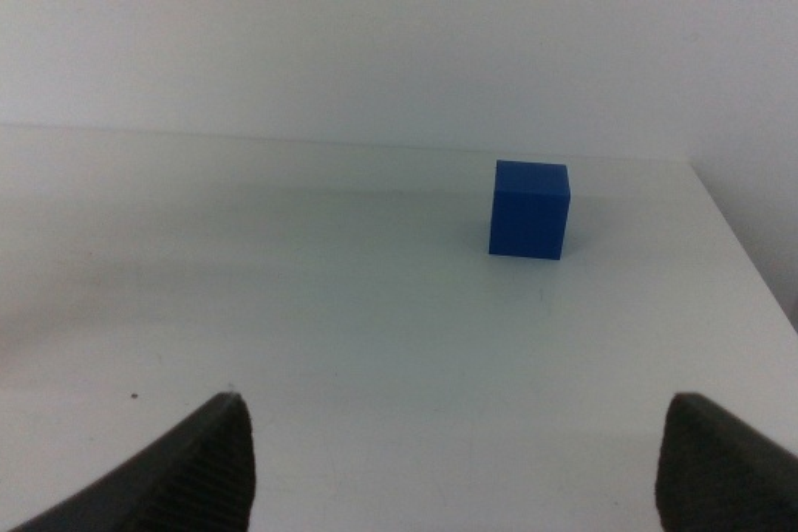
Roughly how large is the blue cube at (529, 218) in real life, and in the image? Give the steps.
Real size ≈ 6.6 cm
Edges: (526, 255), (534, 163)
Size in the image = √((534 - 526)² + (255 - 163)²) = 92 px
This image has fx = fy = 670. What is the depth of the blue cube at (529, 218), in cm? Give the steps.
Distance from the camera = focal length · real size / size in the image = 670 · 6.6 / 92 = 48.1 cm
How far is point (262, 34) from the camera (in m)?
0.602
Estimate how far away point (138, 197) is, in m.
0.528
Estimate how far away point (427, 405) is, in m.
0.353
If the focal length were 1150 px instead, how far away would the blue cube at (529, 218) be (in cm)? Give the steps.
Distance from the camera = focal length · real size / size in the image = 1150 · 6.6 / 92 = 82.5 cm
